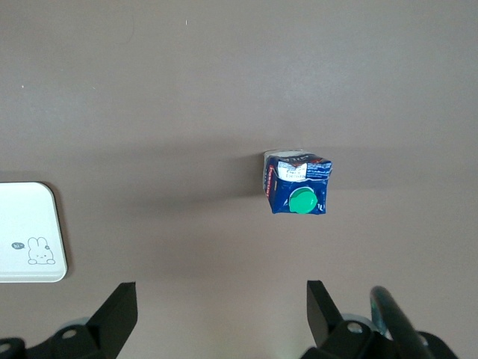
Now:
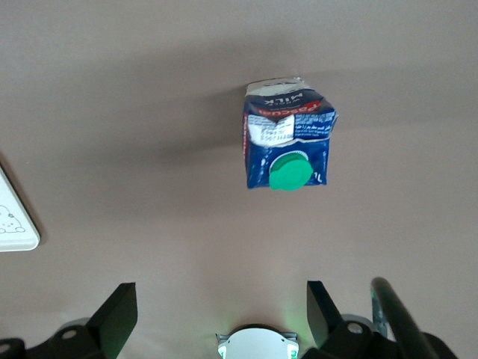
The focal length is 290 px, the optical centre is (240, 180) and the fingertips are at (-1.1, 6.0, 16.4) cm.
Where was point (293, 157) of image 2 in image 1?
[305, 190]
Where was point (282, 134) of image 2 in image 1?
[299, 174]
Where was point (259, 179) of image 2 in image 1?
[283, 203]
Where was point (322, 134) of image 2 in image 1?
[323, 176]
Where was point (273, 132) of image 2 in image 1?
[294, 172]
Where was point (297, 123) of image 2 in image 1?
[308, 168]
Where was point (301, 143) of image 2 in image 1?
[310, 181]
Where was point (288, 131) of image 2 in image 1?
[303, 172]
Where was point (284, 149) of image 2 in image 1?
[300, 184]
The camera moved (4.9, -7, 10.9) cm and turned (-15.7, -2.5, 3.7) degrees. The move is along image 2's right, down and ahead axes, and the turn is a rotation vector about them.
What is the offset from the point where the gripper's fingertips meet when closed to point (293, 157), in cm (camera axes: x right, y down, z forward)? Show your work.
Match in image 1: (305, 190)
Lens distortion: small
Without the rotation = (305, 190) rotated by (15.7, 2.5, -3.7) degrees = (319, 104)
Parallax in y = 104 - 157 = -53 px
Pixels from centre = 104 - 180 = -76 px
Depth = (focal length · move down - pixels from centre · move ahead) / parallax = (290 · (-7) - (-76) · 10.9) / (-53) = (-2030 - (-828.4)) / (-53) = -1201.6 / (-53) = 22.7 cm
Right of the camera = (x - centre x) · depth / focal length = (293 - 240) · 22.7 / 290 = 4.1 cm
Down from the camera = (y - centre y) · depth / focal length = (157 - 180) · 22.7 / 290 = -1.8 cm
From the fingertips = (right, down, depth) - fingertips = (4.1, -1.8, 22.7) - (-1.1, 6.0, 16.4) = (5.2, -7.8, 6.3) cm
Is that point where the fingertips would close? no
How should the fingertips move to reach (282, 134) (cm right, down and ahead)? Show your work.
Match in image 1: (299, 174)
Lens distortion: small
Without the rotation = (299, 174) rotated by (15.7, 2.5, -3.7) degrees = (312, 87)
Parallax in y = 87 - 134 = -47 px
Pixels from centre = 87 - 180 = -93 px
Depth = (focal length · move down - pixels from centre · move ahead) / parallax = (290 · (-7) - (-93) · 10.9) / (-47) = (-2030 - (-1013.7)) / (-47) = -1016.3 / (-47) = 21.6 cm
Right of the camera = (x - centre x) · depth / focal length = (282 - 240) · 21.6 / 290 = 3.1 cm
Down from the camera = (y - centre y) · depth / focal length = (134 - 180) · 21.6 / 290 = -3.4 cm
From the fingertips = (right, down, depth) - fingertips = (3.1, -3.4, 21.6) - (-1.1, 6.0, 16.4) = (4.2, -9.4, 5.2) cm
Is that point where the fingertips would close? no
